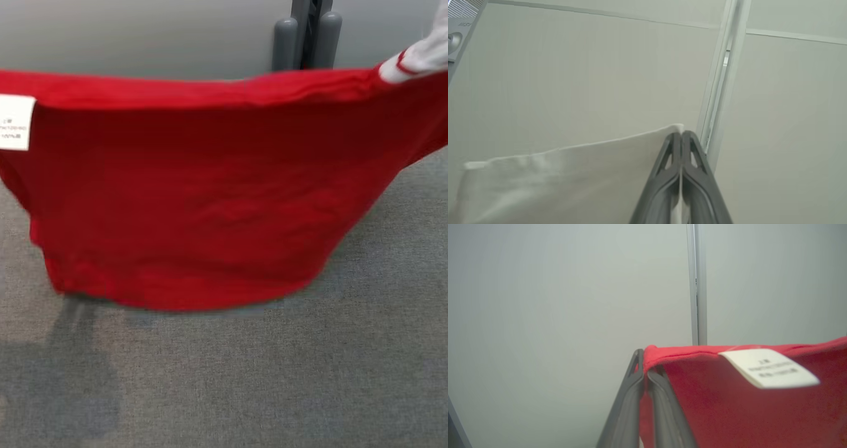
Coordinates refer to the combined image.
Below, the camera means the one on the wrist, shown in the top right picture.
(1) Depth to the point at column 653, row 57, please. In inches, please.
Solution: 28.8 in
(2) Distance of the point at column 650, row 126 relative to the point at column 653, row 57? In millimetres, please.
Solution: 217 mm
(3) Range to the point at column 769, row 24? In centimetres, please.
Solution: 65.0 cm
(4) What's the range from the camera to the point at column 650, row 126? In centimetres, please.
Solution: 68.4 cm
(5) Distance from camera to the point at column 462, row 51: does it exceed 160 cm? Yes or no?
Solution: No
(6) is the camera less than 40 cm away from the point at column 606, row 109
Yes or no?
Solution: No
